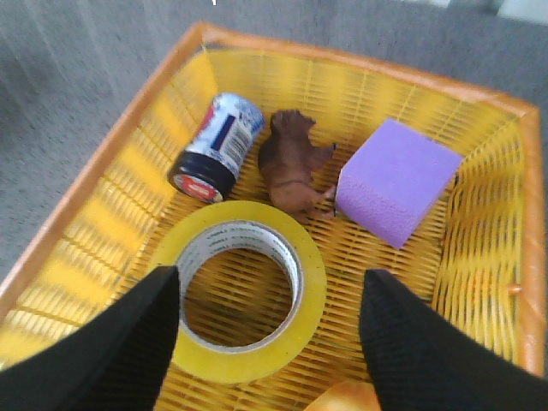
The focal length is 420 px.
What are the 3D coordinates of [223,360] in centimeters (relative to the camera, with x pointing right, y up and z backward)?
(-2.7, -9.3, -23.9)

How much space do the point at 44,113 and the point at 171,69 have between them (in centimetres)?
14.9

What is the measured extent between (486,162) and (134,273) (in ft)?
0.941

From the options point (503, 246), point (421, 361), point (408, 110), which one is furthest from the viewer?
point (408, 110)

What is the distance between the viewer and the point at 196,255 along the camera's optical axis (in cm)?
29.2

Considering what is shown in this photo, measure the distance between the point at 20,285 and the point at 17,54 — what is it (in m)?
0.296

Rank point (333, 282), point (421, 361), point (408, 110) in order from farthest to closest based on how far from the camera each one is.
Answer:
1. point (408, 110)
2. point (333, 282)
3. point (421, 361)

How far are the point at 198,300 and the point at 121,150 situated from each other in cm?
12.1

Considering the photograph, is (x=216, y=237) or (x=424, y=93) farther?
(x=424, y=93)

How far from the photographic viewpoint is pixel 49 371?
0.071 meters

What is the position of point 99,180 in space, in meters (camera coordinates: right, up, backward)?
(-0.114, 0.010, -0.281)

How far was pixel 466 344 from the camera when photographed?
2.82 inches

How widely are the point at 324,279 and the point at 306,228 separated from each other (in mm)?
74

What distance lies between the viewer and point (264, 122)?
0.367 metres

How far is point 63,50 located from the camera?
1.428 feet

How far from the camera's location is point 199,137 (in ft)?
1.040

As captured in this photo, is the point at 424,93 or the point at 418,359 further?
the point at 424,93

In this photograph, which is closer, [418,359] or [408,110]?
[418,359]

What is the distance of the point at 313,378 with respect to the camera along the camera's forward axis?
0.921 feet

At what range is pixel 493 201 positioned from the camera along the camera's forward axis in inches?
12.22

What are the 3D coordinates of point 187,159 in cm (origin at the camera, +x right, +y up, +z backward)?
(-6.1, 2.6, -30.7)

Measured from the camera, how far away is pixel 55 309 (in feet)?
0.856

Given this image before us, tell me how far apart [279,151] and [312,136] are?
0.043 m
